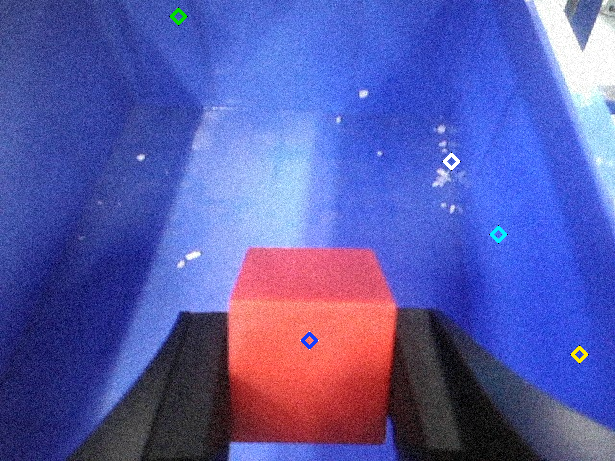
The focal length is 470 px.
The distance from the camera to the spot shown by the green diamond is 40.2 centimeters.
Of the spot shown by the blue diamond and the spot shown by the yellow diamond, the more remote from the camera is the spot shown by the yellow diamond.
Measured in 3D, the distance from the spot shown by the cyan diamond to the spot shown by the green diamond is 30.7 centimeters.
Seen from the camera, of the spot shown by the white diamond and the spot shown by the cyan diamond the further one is the spot shown by the white diamond.
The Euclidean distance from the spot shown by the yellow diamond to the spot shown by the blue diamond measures 15.3 centimeters.
